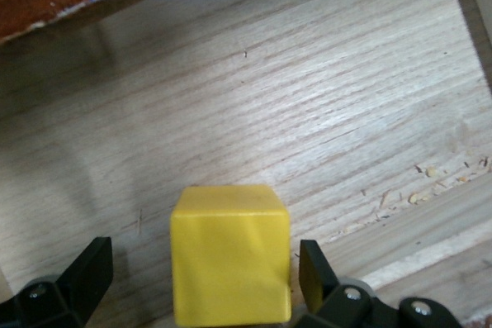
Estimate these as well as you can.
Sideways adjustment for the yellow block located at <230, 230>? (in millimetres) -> right: 11
